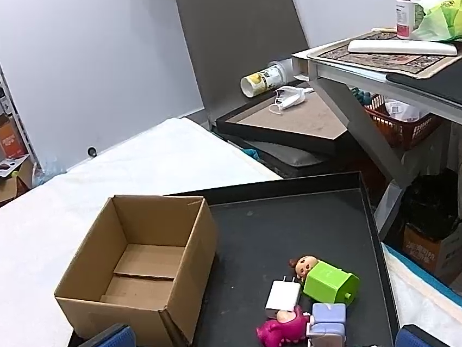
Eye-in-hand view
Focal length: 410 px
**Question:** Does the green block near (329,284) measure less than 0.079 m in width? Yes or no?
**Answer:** Yes.

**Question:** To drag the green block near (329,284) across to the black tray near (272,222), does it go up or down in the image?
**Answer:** Up.

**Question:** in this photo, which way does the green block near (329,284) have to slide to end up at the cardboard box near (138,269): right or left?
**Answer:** Left.

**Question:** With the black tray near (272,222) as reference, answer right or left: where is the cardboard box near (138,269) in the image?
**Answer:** Left.

